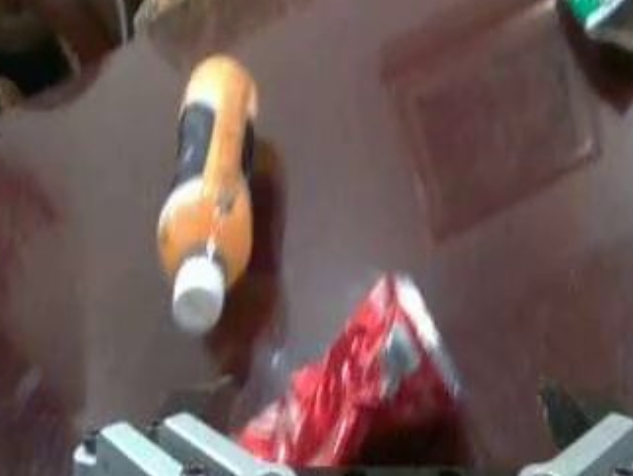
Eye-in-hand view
How far apart, point to point, are the crushed red can at pixel x=358, y=382 and point x=453, y=38?
Answer: Roughly 0.309 m
What's the distance between point x=20, y=260 and point x=413, y=254?
Answer: Roughly 0.401 m
Point x=494, y=97 is how far from point x=236, y=288?
Answer: Roughly 0.208 m
How far does the crushed red can at pixel x=358, y=382 lie from the point of view of this shot?
Answer: Roughly 0.288 m
